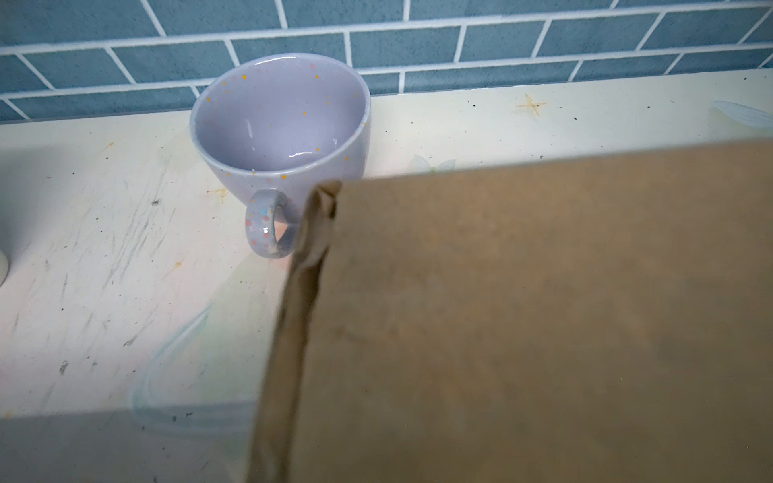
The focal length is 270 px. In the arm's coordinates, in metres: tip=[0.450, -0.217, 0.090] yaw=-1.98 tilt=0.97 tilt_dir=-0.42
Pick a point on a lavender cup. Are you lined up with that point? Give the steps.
Lavender cup: at (280, 119)
Spot straight below the gripper: (372, 421)
Offset right in the image ~ -0.079 m
Offset up in the image ~ 0.215 m
Image right, in the arm's axes = (cos(yaw), sin(yaw)) = (cos(-1.98), sin(-1.98)) = (-0.398, -0.917)
Image up, in the arm's axes = (-sin(yaw), cos(yaw)) = (0.917, -0.398)
Move = offset right * image right + offset up * image up = -0.079 * (-0.398, -0.917) + 0.215 * (0.917, -0.398) = (0.229, -0.013) m
Goal = tip + move = (0.450, -0.217) + (0.229, -0.013) = (0.679, -0.230) m
Length of the move = sqrt(0.229**2 + (-0.013)**2) = 0.229 m
Lined up (within 0.02 m)? 0.229 >= 0.02, so no
